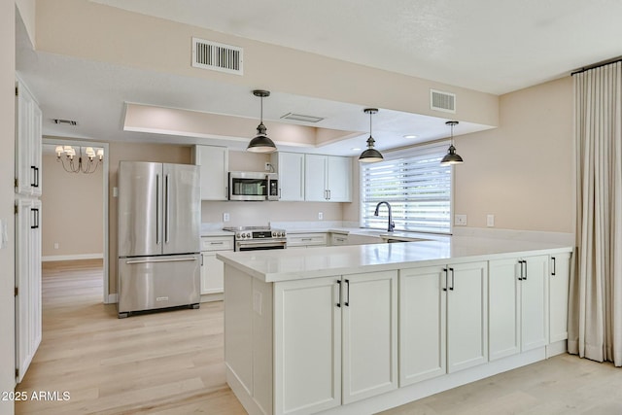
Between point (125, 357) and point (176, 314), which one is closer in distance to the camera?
point (125, 357)

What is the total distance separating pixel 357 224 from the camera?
6281 mm

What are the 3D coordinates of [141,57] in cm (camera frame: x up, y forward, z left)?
(96, 237, 109)

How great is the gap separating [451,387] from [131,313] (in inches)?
143

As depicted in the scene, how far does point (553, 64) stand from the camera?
314 cm

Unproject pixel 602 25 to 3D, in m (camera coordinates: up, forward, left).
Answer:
(1.22, 2.47, -1.96)

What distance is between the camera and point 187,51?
2.49 m

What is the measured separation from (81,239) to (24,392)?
7029 millimetres

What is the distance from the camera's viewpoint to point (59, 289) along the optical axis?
5.74 metres

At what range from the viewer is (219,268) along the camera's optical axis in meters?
4.96

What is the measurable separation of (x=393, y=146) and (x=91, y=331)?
14.3 feet

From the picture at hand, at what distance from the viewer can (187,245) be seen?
182 inches

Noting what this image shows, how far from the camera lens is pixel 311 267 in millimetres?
2115

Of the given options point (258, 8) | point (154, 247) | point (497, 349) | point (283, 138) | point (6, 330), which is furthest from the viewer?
point (283, 138)

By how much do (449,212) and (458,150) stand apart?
773 millimetres

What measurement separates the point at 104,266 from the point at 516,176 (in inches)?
201

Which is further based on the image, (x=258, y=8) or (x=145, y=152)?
(x=145, y=152)

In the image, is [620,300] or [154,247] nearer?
[620,300]

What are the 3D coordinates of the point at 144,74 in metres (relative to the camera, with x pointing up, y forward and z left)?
(0.89, 2.47, 1.12)

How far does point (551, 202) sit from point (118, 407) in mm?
3949

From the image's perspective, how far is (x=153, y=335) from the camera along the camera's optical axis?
3711 mm

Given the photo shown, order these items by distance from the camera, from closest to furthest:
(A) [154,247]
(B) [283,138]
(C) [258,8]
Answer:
(C) [258,8]
(A) [154,247]
(B) [283,138]

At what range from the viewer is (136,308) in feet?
14.3
